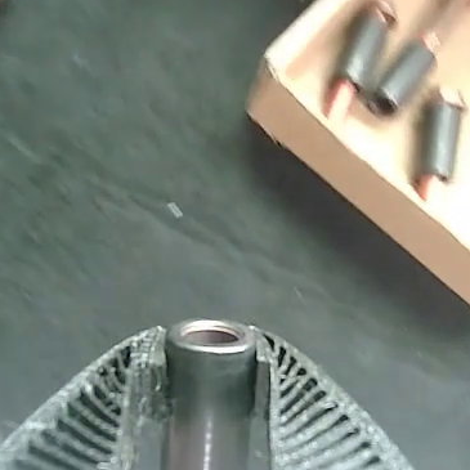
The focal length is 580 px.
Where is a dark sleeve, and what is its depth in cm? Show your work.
Pixel: (205, 433)
Endpoints: (169, 415), (250, 418)
Apparent size = √((250 - 169)² + (418 - 415)²) = 81 px
Real size ≈ 1.7 cm
Distance = focal length · real size / apparent size = 580 · 1.7 / 81 = 12.2 cm
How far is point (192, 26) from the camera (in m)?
0.300
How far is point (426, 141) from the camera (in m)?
0.290
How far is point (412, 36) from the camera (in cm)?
30.6
